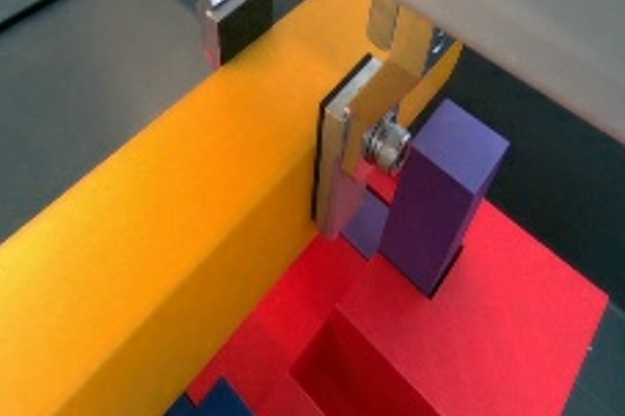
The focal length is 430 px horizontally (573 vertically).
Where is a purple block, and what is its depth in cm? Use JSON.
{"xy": [452, 163], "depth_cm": 16.9}
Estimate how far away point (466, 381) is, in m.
0.188
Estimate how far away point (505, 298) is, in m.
0.207
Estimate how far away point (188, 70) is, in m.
0.362
